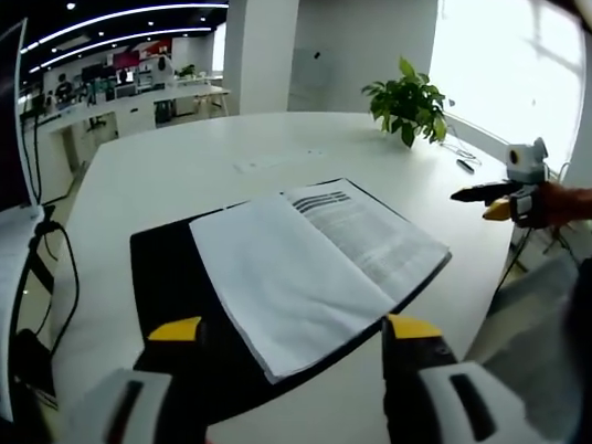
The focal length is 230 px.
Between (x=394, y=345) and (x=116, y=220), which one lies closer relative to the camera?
(x=394, y=345)

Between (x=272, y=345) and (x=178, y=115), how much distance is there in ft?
16.839

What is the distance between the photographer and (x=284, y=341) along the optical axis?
0.231m

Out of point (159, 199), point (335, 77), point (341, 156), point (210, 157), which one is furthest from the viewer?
point (335, 77)

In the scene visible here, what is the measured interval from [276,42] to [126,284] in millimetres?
3061

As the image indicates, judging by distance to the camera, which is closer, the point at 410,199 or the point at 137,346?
the point at 137,346

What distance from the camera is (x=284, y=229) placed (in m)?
0.381

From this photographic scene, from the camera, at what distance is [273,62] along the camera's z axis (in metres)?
2.425

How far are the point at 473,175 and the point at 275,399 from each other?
1074mm

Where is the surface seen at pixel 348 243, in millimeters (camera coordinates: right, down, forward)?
(83, 34, 363)

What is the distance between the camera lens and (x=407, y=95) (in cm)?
77.7

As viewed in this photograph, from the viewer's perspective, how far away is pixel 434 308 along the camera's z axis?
0.908ft

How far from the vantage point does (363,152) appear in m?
0.750

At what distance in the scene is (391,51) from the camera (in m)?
2.005

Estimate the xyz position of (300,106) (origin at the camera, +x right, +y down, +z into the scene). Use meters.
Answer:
(0.084, -1.879, 3.469)

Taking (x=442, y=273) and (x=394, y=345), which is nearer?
(x=394, y=345)

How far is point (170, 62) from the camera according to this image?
3.051m

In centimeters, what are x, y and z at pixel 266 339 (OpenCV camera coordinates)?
(-3.2, 13.0, 23.2)

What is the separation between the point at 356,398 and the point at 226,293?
198 mm

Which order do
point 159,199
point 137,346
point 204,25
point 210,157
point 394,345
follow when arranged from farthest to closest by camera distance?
point 204,25 → point 210,157 → point 159,199 → point 137,346 → point 394,345

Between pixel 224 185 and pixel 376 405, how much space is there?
47.8 centimetres

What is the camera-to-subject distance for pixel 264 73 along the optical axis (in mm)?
2465

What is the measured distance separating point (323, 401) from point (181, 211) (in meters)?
0.382
